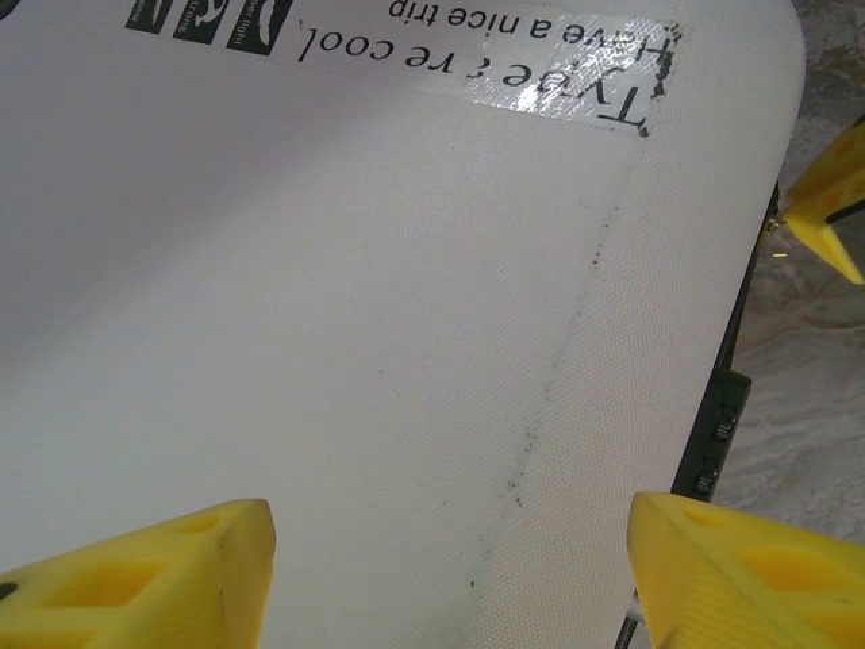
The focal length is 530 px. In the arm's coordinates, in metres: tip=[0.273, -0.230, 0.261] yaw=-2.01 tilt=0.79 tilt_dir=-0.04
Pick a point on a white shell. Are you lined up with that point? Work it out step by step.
White shell: at (407, 271)
Where the gripper would land if lowered vertically: (514, 508)
Offset right in the picture ≈ -0.025 m
Offset up in the picture ≈ 0.063 m
Picture right, in the arm's axes = (cos(yaw), sin(yaw)) = (cos(-2.01), sin(-2.01)) = (-0.425, -0.905)
Picture up, in the arm's axes = (-sin(yaw), cos(yaw)) = (0.905, -0.425)
Move = offset right × picture right + offset up × picture up = -0.025 × (-0.425, -0.905) + 0.063 × (0.905, -0.425) = (0.068, -0.004) m
New position = tip + move = (0.273, -0.230) + (0.068, -0.004) = (0.341, -0.234) m
Distance to move = √(0.068² + (-0.004)²) = 0.068 m
Lined up (within 0.02 m)? 0.068 ≥ 0.02, so no
